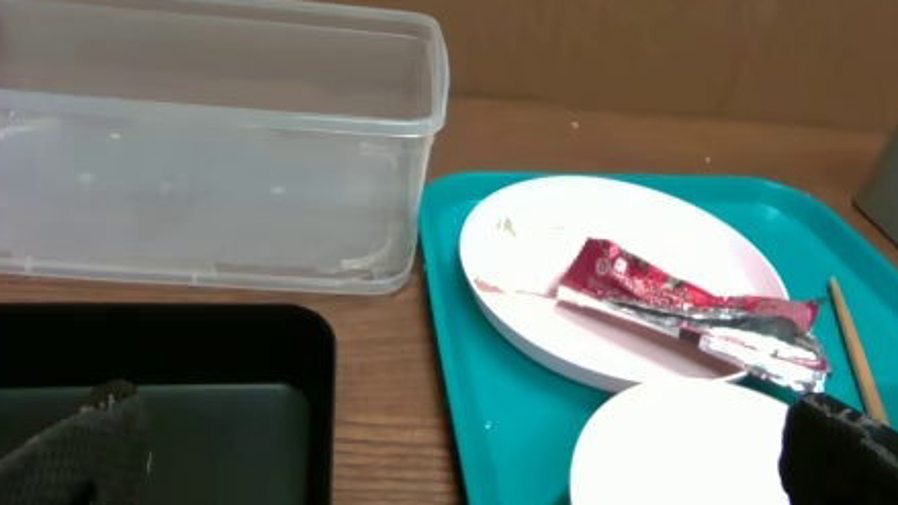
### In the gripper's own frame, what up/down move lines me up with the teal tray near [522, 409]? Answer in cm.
15.5 cm down

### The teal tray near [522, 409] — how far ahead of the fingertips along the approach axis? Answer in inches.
6.2 in

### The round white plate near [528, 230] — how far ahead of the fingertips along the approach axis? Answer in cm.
29.0 cm

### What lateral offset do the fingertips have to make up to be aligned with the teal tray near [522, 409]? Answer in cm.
2.5 cm right

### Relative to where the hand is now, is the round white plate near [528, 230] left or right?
Right

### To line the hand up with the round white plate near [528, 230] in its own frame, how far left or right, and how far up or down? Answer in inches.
1.5 in right / 5.4 in down

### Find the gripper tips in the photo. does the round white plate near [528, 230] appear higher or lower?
Higher

